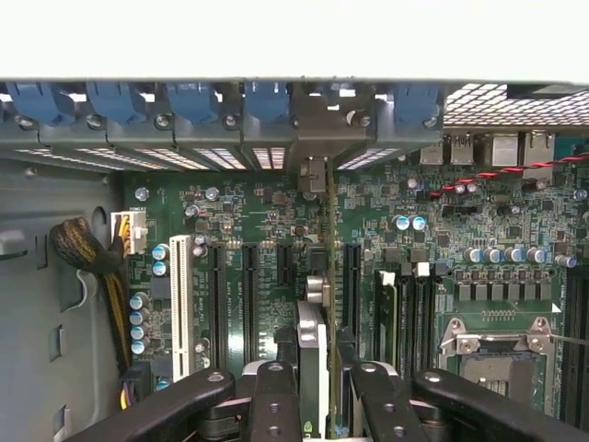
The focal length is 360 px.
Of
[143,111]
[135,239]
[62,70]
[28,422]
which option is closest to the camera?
[62,70]

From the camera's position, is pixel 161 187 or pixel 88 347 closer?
pixel 88 347

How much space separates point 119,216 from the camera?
19.4cm

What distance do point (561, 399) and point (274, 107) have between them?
0.27m

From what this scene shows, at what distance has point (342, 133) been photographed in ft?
0.36

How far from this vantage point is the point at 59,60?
6.6 centimetres

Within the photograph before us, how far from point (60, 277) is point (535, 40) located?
189mm

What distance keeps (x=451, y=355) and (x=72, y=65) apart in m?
0.24

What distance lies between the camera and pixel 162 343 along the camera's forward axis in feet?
0.72

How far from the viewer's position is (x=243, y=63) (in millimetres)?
68

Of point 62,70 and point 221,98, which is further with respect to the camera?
point 221,98

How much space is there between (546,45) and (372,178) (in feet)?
0.49

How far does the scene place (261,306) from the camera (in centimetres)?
22.2

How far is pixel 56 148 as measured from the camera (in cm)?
11.7

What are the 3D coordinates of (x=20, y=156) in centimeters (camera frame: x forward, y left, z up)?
(12.7, 9.6, 2.5)

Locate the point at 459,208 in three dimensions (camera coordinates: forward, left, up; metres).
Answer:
(0.221, -0.102, 0.010)

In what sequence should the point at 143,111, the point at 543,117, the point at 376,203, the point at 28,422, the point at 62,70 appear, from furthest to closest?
the point at 376,203 → the point at 543,117 → the point at 28,422 → the point at 143,111 → the point at 62,70

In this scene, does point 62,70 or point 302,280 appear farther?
point 302,280

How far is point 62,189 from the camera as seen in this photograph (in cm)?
16.4

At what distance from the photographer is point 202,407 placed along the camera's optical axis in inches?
3.51

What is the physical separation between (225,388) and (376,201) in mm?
155

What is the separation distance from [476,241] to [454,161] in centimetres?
5.5

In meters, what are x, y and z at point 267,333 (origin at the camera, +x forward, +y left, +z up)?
(0.222, 0.016, -0.066)
